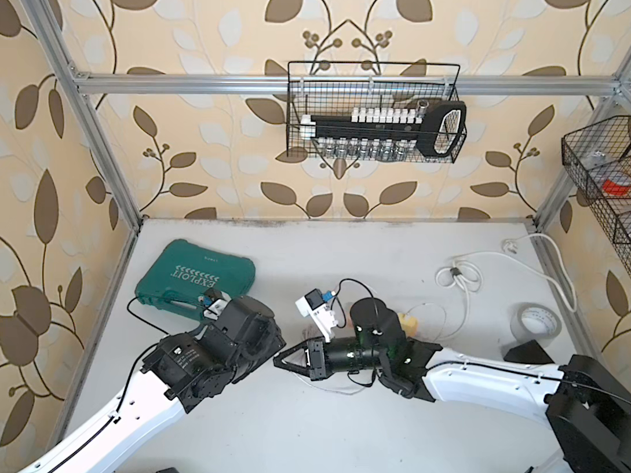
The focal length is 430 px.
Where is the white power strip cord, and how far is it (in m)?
(539, 250), 1.181 m
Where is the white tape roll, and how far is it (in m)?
(529, 321), 1.008 m
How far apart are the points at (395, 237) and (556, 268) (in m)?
0.44
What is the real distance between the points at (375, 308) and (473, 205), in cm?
70.8
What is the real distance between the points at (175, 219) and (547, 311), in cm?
100.2
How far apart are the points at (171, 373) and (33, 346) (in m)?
0.53
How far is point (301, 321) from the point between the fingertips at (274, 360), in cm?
8.9
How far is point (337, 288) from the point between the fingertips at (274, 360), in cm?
17.1
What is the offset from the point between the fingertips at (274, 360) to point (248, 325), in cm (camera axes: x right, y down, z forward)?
-1.7, -9.0, -19.4
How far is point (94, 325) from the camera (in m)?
1.07
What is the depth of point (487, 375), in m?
0.55
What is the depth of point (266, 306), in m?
0.59
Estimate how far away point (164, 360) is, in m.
0.50
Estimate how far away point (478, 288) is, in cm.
107.4
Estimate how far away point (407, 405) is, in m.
0.87
